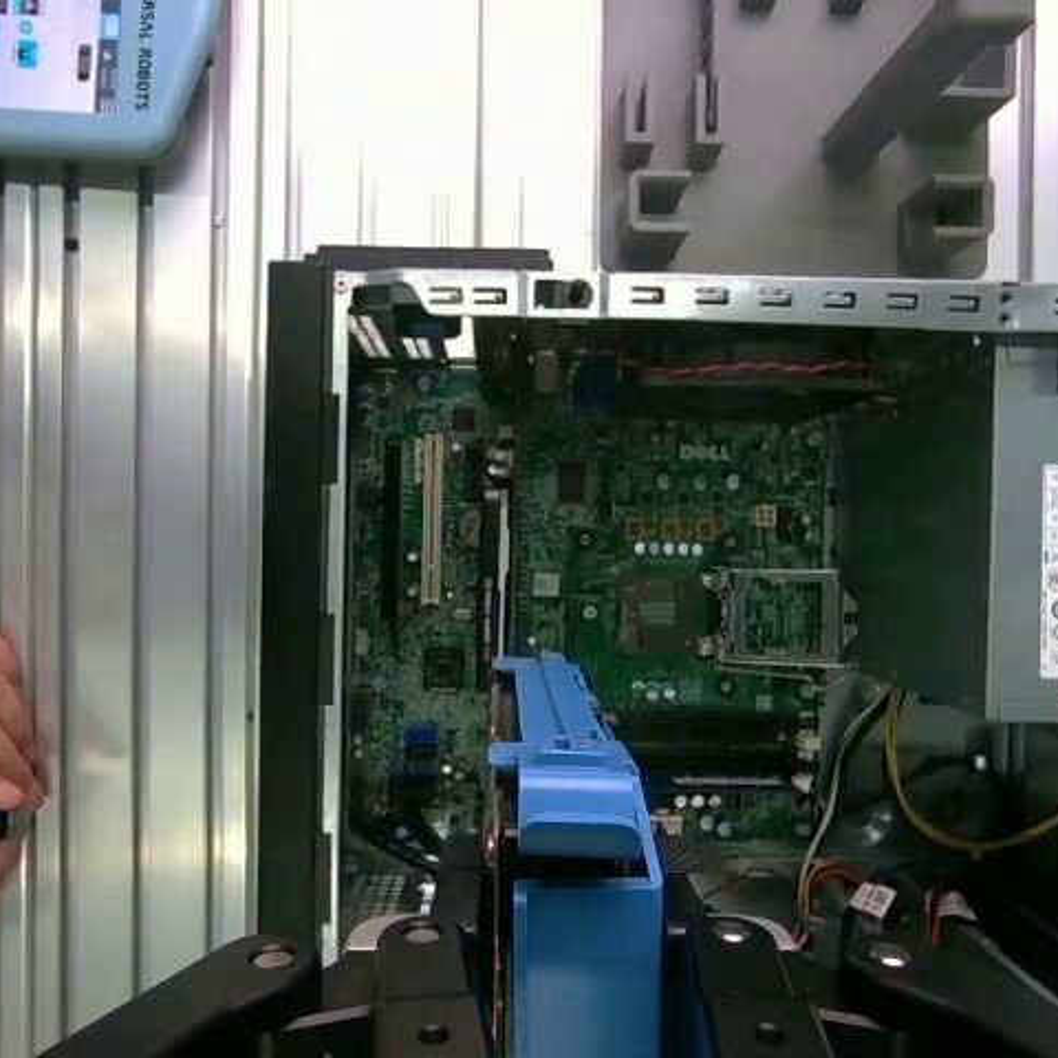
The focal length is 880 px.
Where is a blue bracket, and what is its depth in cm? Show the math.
Location: (589, 924)
Edges: (518, 861), (656, 850)
Span in the image = √((656 - 518)² + (861 - 850)²) = 138 px
Real span ≈ 2.1 cm
Distance = focal length × real span / span in the image = 880 × 2.1 / 138 = 13.4 cm
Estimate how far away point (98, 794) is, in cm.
47.2
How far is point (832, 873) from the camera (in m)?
0.43
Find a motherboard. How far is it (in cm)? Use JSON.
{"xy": [653, 549], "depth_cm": 44.7}
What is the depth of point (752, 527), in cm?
45.3
